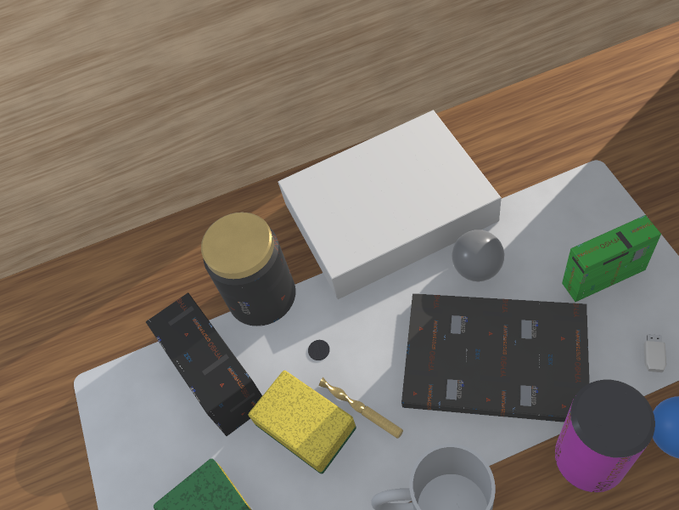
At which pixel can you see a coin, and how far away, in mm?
[318, 349], 789 mm

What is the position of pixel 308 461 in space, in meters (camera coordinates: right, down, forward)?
(-0.030, 0.200, 0.701)

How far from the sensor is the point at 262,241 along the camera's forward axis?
2.392 feet

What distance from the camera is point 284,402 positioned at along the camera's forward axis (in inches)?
28.78

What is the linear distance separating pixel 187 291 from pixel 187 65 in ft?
0.98

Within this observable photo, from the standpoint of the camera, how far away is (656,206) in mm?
828

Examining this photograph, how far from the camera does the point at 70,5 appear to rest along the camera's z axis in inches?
32.07

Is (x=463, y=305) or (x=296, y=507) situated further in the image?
(x=463, y=305)

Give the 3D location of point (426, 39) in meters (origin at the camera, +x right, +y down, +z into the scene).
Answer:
(0.126, -0.312, 1.047)

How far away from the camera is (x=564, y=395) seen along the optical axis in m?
0.71

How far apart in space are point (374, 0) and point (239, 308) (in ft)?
1.51

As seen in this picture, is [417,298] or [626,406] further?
[417,298]

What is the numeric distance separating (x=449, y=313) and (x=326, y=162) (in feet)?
0.77

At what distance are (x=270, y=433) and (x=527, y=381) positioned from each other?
0.26 metres

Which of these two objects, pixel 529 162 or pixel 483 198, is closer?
pixel 483 198

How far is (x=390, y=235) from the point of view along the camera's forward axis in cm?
79.8

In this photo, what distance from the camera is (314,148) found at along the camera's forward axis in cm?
114.7

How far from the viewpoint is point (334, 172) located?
855 millimetres
